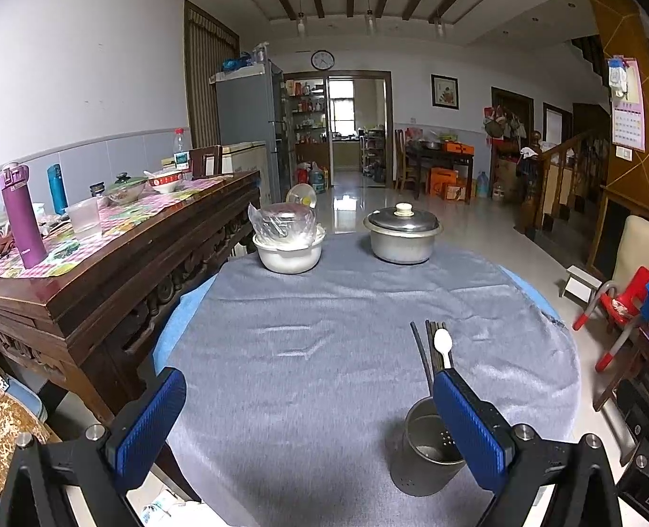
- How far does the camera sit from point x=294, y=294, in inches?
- 24.9 inches
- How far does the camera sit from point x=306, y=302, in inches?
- 23.7 inches
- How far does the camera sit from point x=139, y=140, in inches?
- 63.4 inches
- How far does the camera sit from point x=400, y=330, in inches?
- 20.1 inches
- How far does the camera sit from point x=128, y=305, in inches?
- 16.4 inches
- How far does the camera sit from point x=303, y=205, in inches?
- 28.4 inches
